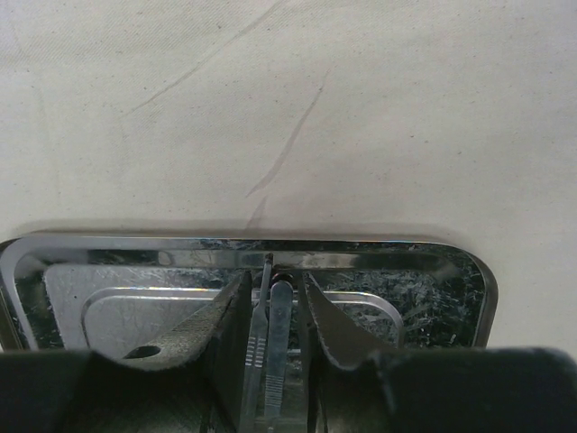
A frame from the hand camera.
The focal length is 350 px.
**Question:** Please estimate the fingertips' distance from the thin metal instrument seen at (259, 324). Answer in meters. Format: JSON
**Answer:** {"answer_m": 0.043}

